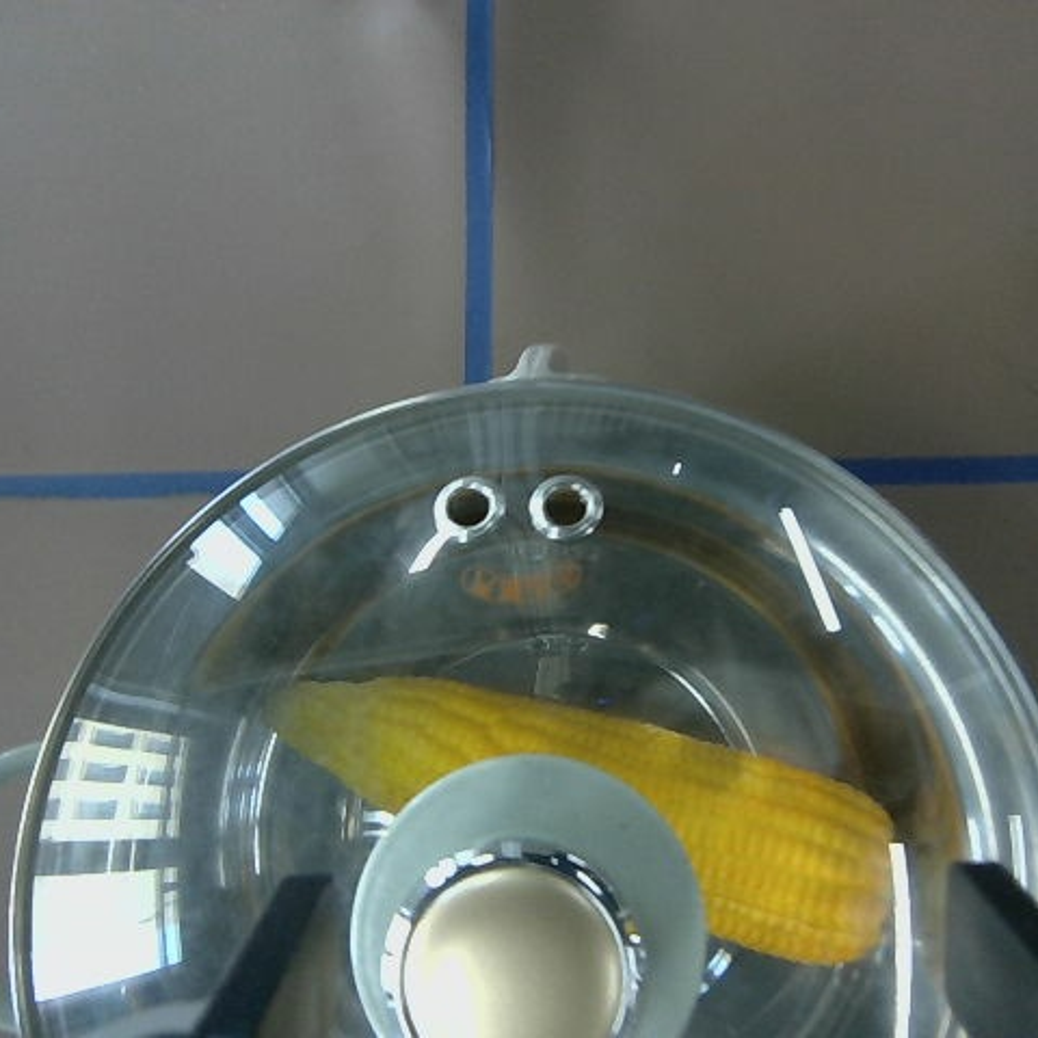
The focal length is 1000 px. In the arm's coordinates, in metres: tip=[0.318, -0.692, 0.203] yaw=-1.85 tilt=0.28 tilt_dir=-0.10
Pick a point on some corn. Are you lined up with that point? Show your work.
Corn: at (786, 844)
Where the gripper would land: (633, 868)
Error right in the picture ≈ 0.042 m
Error up in the picture ≈ -0.008 m, ignoring height (the point only appears above the landing spot because of the viewpoint)
Picture right, in the arm's axes = (cos(yaw), sin(yaw)) = (cos(-1.85), sin(-1.85)) = (-0.276, -0.961)
Picture up, in the arm's axes = (-sin(yaw), cos(yaw)) = (0.961, -0.276)
Move = error right × picture right + error up × picture up = 0.042 × (-0.276, -0.961) + (-0.008) × (0.961, -0.276) = (-0.019, -0.038) m
New position = tip + move = (0.318, -0.692) + (-0.019, -0.038) = (0.299, -0.730) m
Distance to move = √((-0.019)² + (-0.038)²) = 0.042 m
Lined up (within 0.02 m)? 0.042 ≥ 0.02, so no
